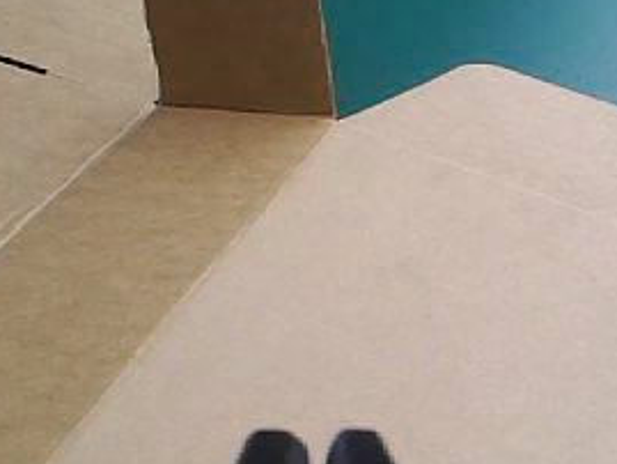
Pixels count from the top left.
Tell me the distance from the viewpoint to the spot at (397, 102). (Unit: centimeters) 53.4 cm
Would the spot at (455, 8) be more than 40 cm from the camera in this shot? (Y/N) Y
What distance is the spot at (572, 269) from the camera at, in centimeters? 44.2 cm
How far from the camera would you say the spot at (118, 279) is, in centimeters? 42.8 cm
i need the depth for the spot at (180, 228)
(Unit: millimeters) 454 mm
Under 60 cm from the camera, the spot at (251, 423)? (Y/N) Y
